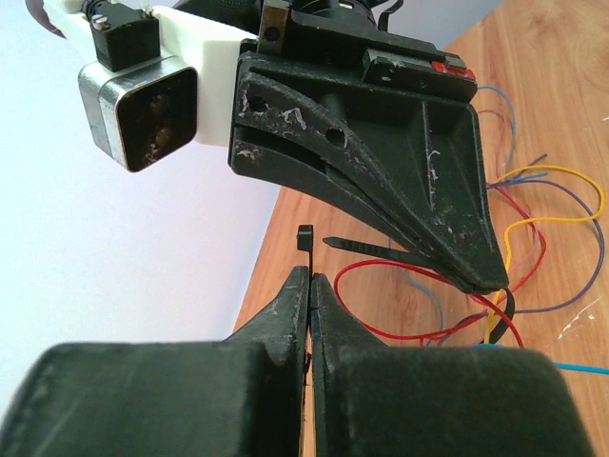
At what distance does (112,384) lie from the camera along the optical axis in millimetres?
32

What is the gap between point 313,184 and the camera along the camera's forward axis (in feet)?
0.53

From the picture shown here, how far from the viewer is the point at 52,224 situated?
1.654 ft

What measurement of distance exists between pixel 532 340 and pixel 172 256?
1.692 feet

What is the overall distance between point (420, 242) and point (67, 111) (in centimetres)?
63.3

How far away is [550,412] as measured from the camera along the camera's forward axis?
0.03 meters

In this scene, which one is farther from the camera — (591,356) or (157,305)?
(157,305)

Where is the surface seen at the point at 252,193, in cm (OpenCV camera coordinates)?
(-11.7, -7.7, 75.5)

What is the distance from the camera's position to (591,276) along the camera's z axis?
22.8cm

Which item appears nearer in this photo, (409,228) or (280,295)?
(280,295)

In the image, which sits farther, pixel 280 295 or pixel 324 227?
pixel 324 227

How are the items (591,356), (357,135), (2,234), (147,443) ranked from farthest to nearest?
(2,234)
(591,356)
(357,135)
(147,443)

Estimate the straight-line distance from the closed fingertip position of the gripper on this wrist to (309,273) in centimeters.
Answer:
0.9

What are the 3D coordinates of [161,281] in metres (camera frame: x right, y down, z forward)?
(-0.230, 0.076, 0.572)

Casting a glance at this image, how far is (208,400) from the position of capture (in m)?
0.03

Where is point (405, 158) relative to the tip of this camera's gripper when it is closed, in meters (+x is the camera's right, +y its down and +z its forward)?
(0.040, -0.048, 0.003)

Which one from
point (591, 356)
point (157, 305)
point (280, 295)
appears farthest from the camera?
point (157, 305)

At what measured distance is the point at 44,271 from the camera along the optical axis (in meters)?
0.48

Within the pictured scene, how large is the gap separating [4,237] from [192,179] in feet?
0.96

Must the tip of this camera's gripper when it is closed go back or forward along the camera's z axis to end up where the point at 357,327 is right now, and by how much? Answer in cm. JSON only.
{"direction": "back", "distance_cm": 6.0}

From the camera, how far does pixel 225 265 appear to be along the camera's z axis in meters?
0.66

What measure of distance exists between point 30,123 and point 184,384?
660 mm

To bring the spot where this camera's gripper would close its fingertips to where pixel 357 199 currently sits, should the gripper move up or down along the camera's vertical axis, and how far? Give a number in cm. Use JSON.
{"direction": "up", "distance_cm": 3.2}

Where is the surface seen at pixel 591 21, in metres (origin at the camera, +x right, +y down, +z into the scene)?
(0.260, -0.195, 0.341)

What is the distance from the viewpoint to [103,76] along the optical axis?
0.14 metres

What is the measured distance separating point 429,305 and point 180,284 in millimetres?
414

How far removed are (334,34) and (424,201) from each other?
7.4 cm
